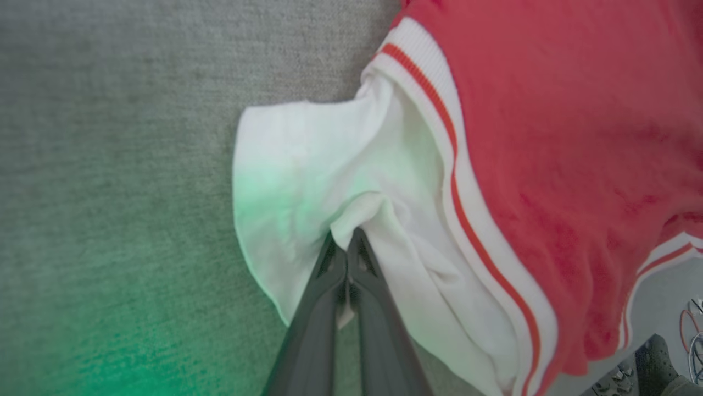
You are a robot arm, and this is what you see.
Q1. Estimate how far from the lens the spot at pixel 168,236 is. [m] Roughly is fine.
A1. 0.07 meters

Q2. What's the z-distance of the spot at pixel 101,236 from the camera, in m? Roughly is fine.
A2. 0.06 meters

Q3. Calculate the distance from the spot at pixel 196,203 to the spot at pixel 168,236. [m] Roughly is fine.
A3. 0.01 meters

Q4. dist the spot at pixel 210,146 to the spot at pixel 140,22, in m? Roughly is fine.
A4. 0.04 meters

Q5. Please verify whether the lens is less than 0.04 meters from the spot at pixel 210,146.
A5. no

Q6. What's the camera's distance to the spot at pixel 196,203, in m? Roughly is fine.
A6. 0.07 meters

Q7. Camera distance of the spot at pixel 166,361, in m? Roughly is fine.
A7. 0.07 meters

